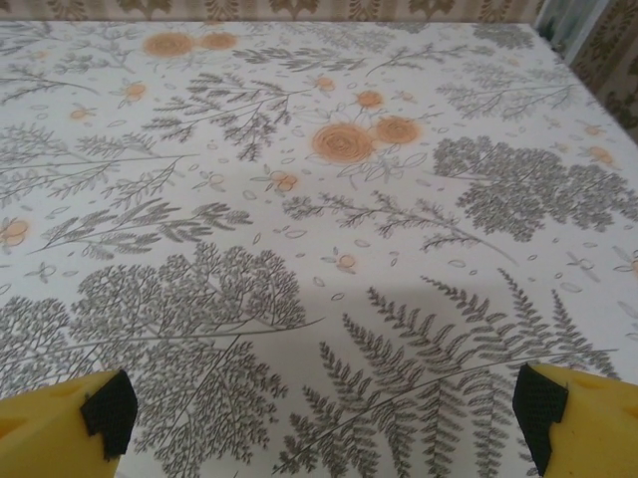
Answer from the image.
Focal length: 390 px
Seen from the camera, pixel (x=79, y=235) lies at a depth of 0.203 m.
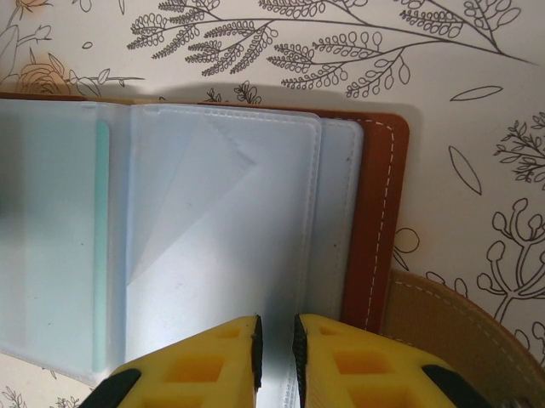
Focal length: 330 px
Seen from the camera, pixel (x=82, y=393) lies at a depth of 0.132 m.
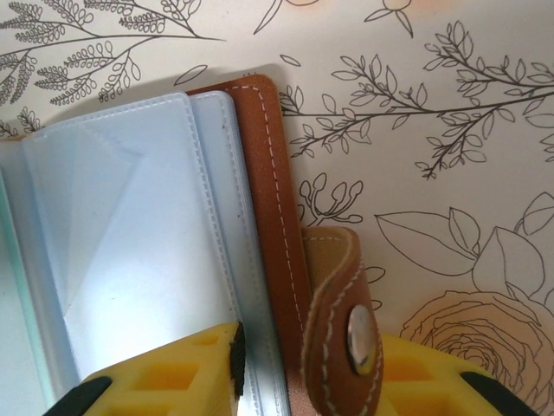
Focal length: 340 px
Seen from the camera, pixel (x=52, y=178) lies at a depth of 0.102 m.
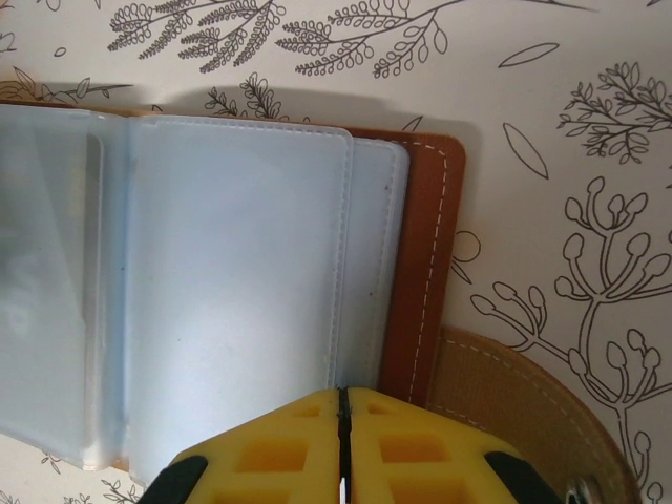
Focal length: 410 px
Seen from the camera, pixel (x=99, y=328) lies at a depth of 0.107 m.
